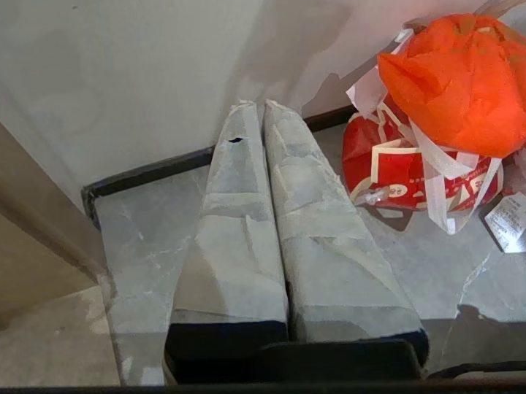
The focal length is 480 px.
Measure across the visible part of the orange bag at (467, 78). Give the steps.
True span ≈ 19.7 cm
Edge pixels: (432, 22), (513, 151)
Apparent span = √((513 - 432)² + (151 - 22)²) = 152 px
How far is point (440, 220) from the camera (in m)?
0.670
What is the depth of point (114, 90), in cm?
61.2
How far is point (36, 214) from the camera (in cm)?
50.9
